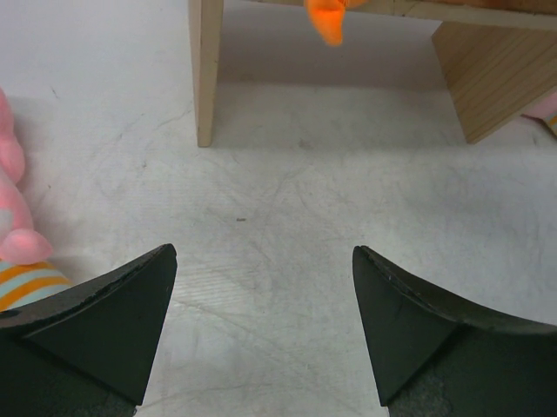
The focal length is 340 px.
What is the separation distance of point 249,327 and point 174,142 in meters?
0.224

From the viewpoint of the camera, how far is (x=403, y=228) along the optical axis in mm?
428

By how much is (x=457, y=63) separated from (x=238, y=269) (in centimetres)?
44.1

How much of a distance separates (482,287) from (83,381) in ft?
1.527

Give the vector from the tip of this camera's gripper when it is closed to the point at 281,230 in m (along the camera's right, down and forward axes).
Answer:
(0.010, 0.004, 0.242)

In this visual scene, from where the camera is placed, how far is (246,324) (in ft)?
1.151

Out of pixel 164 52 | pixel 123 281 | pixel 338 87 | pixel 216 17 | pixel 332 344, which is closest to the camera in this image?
pixel 123 281

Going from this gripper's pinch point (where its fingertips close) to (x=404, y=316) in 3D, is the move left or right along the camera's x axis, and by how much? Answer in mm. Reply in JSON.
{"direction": "right", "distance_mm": 38}

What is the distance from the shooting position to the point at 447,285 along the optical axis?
416 millimetres

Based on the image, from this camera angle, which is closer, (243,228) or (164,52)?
(243,228)

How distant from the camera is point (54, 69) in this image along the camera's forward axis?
15.39 inches

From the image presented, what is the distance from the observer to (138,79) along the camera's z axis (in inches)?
16.19

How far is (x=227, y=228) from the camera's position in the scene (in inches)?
14.88

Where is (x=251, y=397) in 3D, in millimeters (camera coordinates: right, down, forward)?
(-24, 180, 330)

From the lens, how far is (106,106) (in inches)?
15.40

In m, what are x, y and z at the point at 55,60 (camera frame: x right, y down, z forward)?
(-0.259, -0.178, 0.395)

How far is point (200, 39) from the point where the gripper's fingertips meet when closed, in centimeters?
18.4

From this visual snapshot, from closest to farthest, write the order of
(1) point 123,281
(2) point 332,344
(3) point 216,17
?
1. (1) point 123,281
2. (3) point 216,17
3. (2) point 332,344

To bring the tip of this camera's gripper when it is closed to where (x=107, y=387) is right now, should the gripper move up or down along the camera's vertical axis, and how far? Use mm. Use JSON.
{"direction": "down", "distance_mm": 29}

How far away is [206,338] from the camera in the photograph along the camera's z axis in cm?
33.8

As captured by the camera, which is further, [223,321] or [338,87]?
[338,87]

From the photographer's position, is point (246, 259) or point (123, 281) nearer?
point (123, 281)

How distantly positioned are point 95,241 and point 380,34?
49.7 cm

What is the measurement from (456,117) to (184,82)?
394mm

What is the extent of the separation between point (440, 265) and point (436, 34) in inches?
14.74

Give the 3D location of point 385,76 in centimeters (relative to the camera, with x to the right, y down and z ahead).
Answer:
(16.0, -20.0, 50.1)

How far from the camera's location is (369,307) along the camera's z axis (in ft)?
0.402
